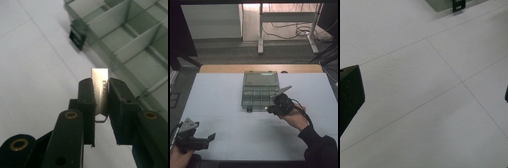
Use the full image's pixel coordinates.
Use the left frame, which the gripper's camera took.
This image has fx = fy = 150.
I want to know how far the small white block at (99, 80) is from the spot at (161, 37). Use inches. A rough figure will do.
Best guess: 5in.

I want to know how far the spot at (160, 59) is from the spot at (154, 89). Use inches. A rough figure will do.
Best guess: 3in.

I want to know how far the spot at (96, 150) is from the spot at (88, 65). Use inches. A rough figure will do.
Best guess: 4in.

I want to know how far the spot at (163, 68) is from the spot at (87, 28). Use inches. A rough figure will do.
Best guess: 4in.

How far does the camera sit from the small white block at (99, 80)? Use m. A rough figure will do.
Its depth is about 0.10m.

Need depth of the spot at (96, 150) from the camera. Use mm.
Maybe 160mm.

